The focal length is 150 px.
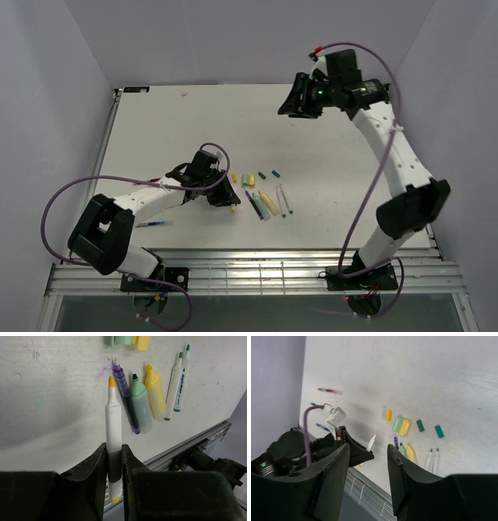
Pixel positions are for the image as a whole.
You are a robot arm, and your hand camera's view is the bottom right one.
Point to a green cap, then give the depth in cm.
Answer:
(397, 424), 41.4 cm

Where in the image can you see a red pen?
(330,391)

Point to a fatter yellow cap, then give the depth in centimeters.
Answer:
[405, 427], 40.6 centimeters

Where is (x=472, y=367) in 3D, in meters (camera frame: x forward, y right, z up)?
(0.311, 0.205, 0.132)

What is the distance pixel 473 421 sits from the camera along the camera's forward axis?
326 mm

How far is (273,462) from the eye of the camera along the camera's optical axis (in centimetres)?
33.6

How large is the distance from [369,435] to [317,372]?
1.165 feet

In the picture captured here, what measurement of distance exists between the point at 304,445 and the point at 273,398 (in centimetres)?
52.7

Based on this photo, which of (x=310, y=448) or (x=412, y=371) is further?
(x=412, y=371)

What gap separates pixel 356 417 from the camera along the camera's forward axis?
0.529m

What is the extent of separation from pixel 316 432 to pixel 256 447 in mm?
308

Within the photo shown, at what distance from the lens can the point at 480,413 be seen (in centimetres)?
31.7

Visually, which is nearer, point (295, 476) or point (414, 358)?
point (295, 476)

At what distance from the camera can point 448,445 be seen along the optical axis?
1.194ft

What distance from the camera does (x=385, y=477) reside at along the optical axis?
0.494 meters

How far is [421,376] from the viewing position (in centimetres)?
37.7

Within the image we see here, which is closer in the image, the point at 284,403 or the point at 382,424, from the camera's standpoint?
the point at 382,424

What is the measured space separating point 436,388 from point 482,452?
0.176 m

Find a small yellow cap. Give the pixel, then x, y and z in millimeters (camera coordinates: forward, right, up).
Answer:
(388, 415), at (443, 42, 46)

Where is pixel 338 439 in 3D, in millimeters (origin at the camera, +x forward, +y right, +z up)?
(361, -87, -22)

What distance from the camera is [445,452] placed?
1.214 feet
